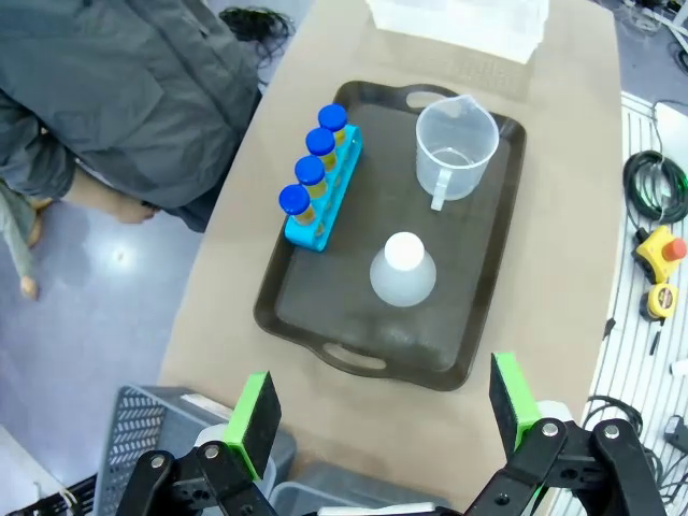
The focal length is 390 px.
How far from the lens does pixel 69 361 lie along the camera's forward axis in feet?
5.10

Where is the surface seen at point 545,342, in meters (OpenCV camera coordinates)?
(0.267, 0.104, 0.469)

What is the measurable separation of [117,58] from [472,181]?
48.5 centimetres

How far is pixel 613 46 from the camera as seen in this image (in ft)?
1.77

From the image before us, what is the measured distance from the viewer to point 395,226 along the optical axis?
1.716ft

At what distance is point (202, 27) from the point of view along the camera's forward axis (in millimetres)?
496

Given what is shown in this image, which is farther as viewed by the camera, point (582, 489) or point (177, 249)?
point (177, 249)

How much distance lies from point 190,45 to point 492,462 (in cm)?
71.9

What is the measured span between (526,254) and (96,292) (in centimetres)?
183.4

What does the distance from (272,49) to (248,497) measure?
6.445ft

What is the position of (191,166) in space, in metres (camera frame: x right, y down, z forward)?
(-0.257, -0.164, 0.603)

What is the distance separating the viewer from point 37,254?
173.2 cm

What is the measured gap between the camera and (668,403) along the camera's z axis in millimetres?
524

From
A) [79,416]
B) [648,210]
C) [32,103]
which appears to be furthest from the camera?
[79,416]

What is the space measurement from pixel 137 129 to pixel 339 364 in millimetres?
435

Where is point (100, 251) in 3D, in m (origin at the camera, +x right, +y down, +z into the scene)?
(-1.206, -0.066, 1.657)

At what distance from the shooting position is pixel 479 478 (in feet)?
1.45

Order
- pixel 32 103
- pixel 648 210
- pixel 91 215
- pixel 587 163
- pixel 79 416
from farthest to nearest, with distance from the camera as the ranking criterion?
pixel 91 215, pixel 79 416, pixel 648 210, pixel 587 163, pixel 32 103

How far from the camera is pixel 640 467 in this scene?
6.6 cm

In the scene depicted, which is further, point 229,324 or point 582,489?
point 229,324

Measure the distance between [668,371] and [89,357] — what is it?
6.897 ft

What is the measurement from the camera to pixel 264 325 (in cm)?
49.7

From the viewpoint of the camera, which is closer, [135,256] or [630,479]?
[630,479]
